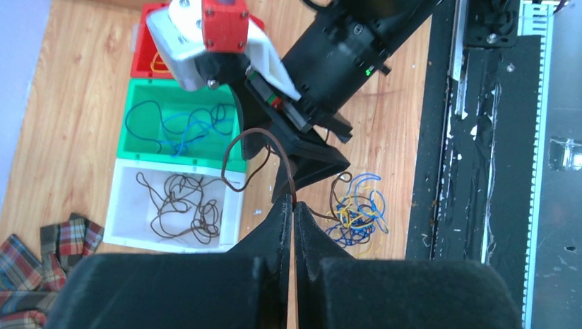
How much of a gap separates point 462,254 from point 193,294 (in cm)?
47.6

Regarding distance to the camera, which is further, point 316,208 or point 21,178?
point 21,178

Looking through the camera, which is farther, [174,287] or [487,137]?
[487,137]

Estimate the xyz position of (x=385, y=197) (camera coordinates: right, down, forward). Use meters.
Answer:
(0.140, 0.049, 0.448)

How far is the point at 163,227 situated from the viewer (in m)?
0.494

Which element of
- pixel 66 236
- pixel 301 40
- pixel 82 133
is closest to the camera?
pixel 301 40

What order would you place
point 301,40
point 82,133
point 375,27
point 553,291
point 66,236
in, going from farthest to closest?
point 82,133, point 66,236, point 553,291, point 301,40, point 375,27

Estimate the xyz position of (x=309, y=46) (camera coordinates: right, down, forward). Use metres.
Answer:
(0.013, -0.080, 0.207)

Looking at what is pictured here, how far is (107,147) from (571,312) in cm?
74.0

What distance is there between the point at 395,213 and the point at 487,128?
0.180 m

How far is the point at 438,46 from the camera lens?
46.7 centimetres

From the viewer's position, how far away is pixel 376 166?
1.496ft

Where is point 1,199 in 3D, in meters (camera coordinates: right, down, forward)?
(-0.527, 0.064, 0.554)

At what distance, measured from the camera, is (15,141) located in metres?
0.565

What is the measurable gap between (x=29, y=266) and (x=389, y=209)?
1.993ft

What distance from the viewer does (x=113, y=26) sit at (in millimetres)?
565

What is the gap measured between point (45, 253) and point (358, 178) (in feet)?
1.755

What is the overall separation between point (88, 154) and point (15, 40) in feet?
0.790

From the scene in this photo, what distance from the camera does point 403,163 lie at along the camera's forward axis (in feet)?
1.476

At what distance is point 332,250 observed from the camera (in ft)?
0.275

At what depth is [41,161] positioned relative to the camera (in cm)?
55.4

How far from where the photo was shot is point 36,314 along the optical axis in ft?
1.540

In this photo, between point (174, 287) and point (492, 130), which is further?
point (492, 130)
